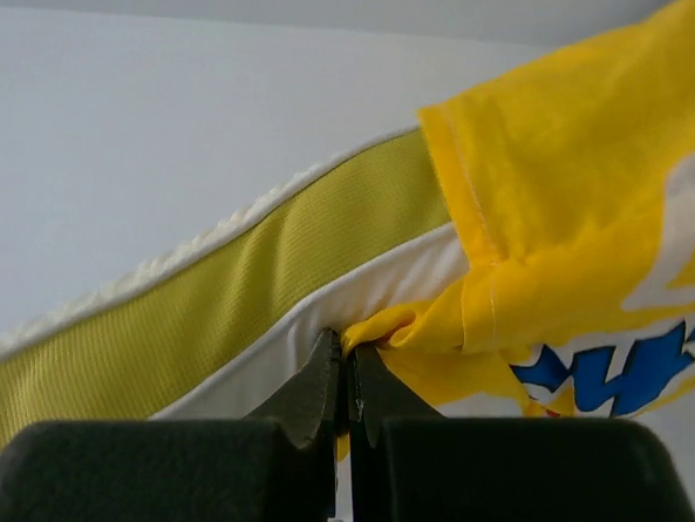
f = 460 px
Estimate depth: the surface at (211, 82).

I'd say 0.690 m.

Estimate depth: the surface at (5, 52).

I'd say 0.696 m.

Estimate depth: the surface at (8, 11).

I'd say 0.723 m.

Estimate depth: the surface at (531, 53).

I'd say 0.741 m.

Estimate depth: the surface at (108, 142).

I'd say 0.648 m.

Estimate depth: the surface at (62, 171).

I'd say 0.630 m.

